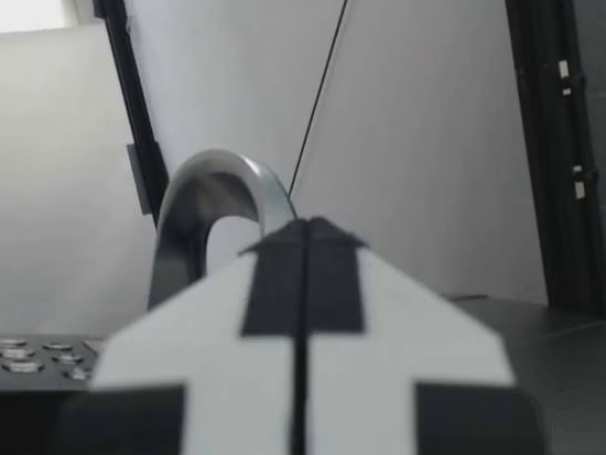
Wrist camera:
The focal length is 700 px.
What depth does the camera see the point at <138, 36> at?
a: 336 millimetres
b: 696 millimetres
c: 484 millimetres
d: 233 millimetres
b: 696 millimetres
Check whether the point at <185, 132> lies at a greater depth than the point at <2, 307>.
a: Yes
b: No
b: No
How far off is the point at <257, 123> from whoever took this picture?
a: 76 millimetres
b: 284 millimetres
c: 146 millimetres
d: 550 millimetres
d: 550 millimetres
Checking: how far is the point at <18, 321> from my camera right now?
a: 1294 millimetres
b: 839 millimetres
b: 839 millimetres
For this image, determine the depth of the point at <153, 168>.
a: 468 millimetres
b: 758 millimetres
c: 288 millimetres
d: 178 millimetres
b: 758 millimetres
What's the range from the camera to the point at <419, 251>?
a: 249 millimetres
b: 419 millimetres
b: 419 millimetres
